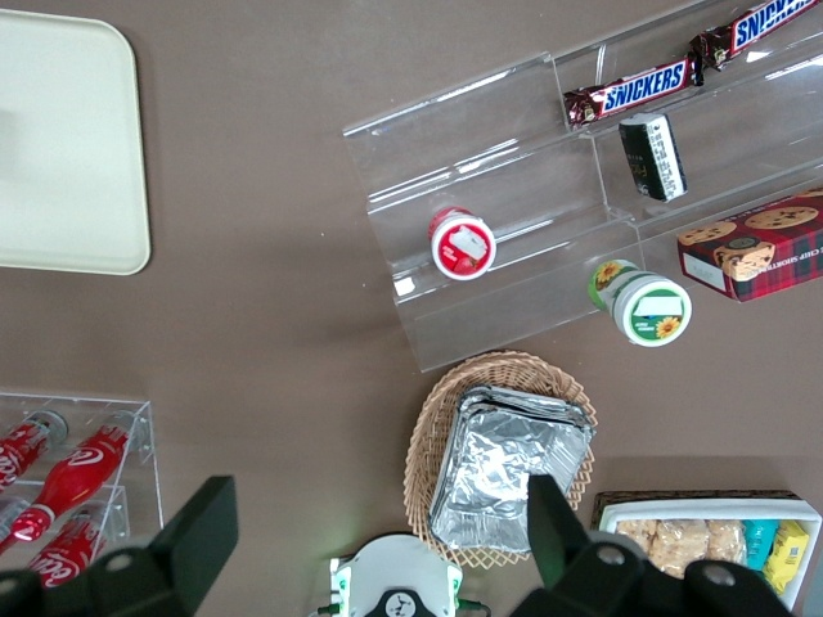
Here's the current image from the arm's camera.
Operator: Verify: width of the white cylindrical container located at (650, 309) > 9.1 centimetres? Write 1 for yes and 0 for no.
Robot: 0
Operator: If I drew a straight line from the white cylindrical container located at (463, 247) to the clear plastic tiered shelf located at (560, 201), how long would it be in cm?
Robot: 21.3 centimetres.
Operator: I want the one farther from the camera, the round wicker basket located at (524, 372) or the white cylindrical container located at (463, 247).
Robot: The round wicker basket.
